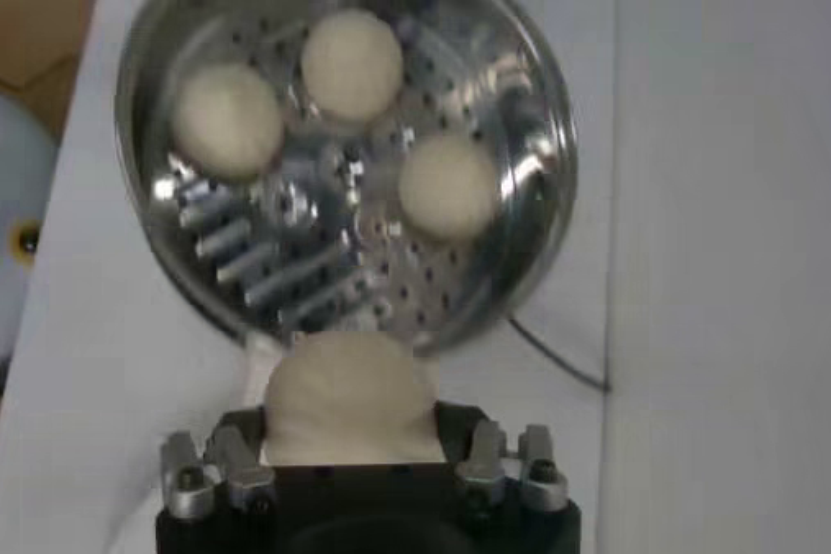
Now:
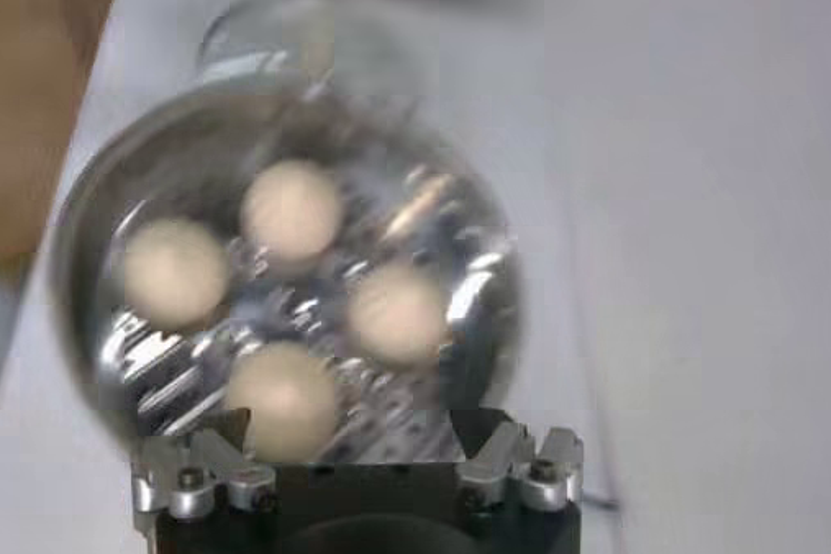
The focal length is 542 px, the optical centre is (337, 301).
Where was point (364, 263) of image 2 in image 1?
[419, 130]
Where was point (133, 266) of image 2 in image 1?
[188, 110]
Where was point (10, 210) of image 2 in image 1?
[25, 23]
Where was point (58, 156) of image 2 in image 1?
out of view
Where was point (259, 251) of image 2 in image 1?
[316, 107]
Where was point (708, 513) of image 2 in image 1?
[689, 403]
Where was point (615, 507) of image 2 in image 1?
[608, 387]
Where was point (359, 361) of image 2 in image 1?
[403, 230]
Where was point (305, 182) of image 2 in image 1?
[368, 37]
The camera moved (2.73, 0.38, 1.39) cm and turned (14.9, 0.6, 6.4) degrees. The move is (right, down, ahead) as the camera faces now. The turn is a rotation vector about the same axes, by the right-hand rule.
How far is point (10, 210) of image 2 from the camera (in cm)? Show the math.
Same point in image 1: (25, 23)
Lens distortion: small
Corrected for the turn = (25, 23) rotated by (-14.9, -0.6, -6.4) degrees = (24, 215)
Shift in x = 24 - 10 = 14 px
Pixels from centre = 24 - 337 = -313 px
Depth = (focal length * move right - pixels from centre * move ahead) / shift = (542 * 2.73 - (-313) * 1.39) / 14 = (1479.66 - (-435.07)) / 14 = 1914.73 / 14 = 136.8 cm
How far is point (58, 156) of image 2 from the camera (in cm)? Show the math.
Same point in image 1: out of view, so can't triangulate
Depth by eye ≈ 145.9 cm
